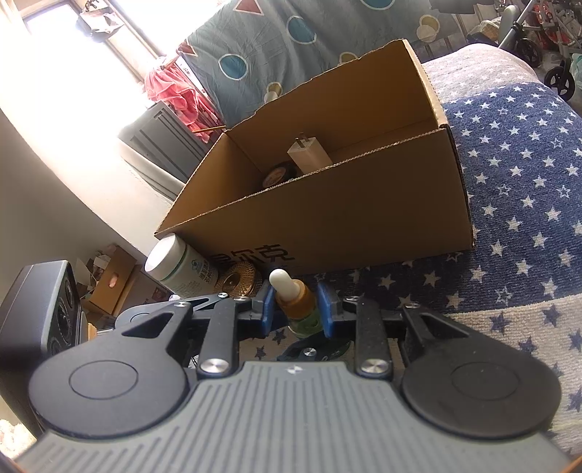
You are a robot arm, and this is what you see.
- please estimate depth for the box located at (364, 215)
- 181 mm.
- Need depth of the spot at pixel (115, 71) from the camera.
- 1715 mm.
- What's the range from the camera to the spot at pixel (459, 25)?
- 1124 mm.
